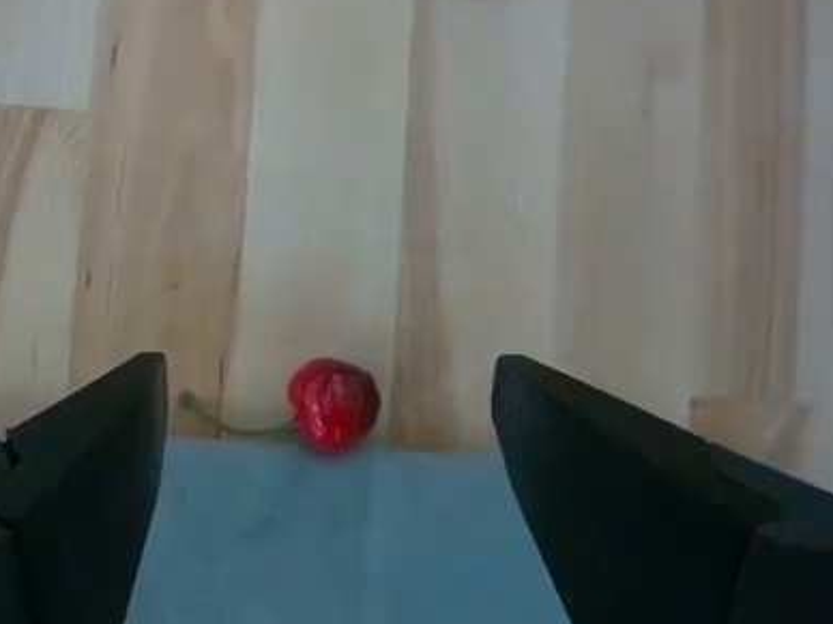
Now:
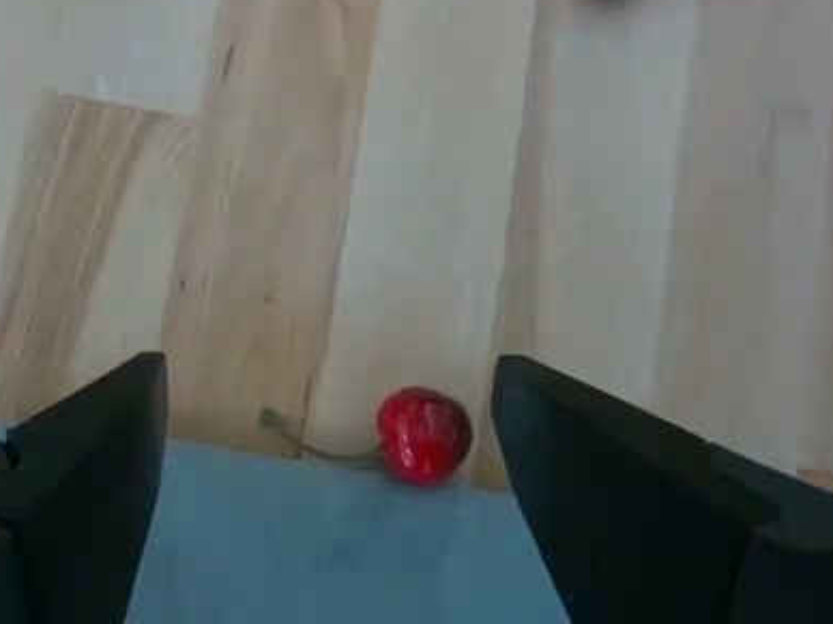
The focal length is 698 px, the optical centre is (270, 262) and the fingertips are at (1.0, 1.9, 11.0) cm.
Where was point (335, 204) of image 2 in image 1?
[233, 188]
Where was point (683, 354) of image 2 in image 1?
[577, 302]
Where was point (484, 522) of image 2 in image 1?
[400, 482]
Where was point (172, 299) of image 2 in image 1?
[80, 293]
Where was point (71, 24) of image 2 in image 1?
out of view
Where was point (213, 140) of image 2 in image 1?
[106, 133]
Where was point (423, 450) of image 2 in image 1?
[333, 418]
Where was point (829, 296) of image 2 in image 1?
[709, 233]
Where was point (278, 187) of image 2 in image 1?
[174, 175]
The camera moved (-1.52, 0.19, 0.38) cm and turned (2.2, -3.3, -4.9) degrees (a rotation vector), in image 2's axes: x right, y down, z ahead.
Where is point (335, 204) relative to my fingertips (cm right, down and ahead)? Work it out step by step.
Match in image 1: (233, 188)
Lens distortion: small
Without the rotation = (233, 188) rotated by (-2.2, 3.3, 4.9) degrees = (279, 214)
Disparity in x = 279 - 335 = -56 px
Pixels from centre = 279 - 270 = 9 px
Depth = (focal length * move right - pixels from centre * move ahead) / disparity = (698 * (-1.52) - 9 * 0.38) / (-56) = (-1060.96 - 3.42) / (-56) = -1064.38 / (-56) = 19.0 cm
Right of the camera = (x - centre x) * depth / focal length = (335 - 270) * 19.0 / 698 = 1.8 cm
Down from the camera = (y - centre y) * depth / focal length = (204 - 262) * 19.0 / 698 = -1.6 cm
Offset = (right, down, depth) - fingertips = (1.8, -1.6, 19.0) - (1.0, 1.9, 11.0) = (0.8, -3.5, 8.0) cm
Would the fingertips close on that exact spot? no
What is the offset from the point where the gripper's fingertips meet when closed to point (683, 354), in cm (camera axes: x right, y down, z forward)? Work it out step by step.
Match in image 1: (577, 302)
Lens distortion: small
Without the rotation = (577, 302) rotated by (-2.2, 3.3, 4.9) degrees = (622, 359)
Disparity in x = 622 - 683 = -61 px
Pixels from centre = 622 - 270 = 352 px
Depth = (focal length * move right - pixels from centre * move ahead) / disparity = (698 * (-1.52) - 352 * 0.38) / (-61) = (-1060.96 - 133.76) / (-61) = -1194.72 / (-61) = 19.6 cm
Right of the camera ~ 11.8 cm
Down from the camera ~ 2.6 cm
Offset = (right, down, depth) - fingertips = (11.8, 2.6, 19.6) - (1.0, 1.9, 11.0) = (10.8, 0.7, 8.6) cm
Would the fingertips close on that exact spot? no
